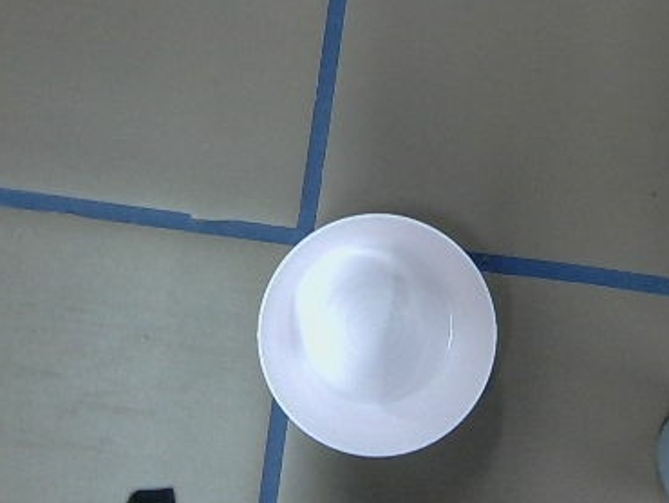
Query: Estimate the distance between the camera and point column 28, row 73.
Result: I'd say 0.47 metres.
Query: What distance separates point column 490, row 165 from the camera?
Result: 0.47 metres.
Query: Estimate the distance between the camera and point column 420, row 170.
Result: Maybe 0.47 metres.
Query: I'd like the distance from the camera to point column 281, row 351.
Result: Maybe 0.45 metres.
Query: What distance is point column 378, row 382 from the camera at?
Result: 0.47 metres or so.
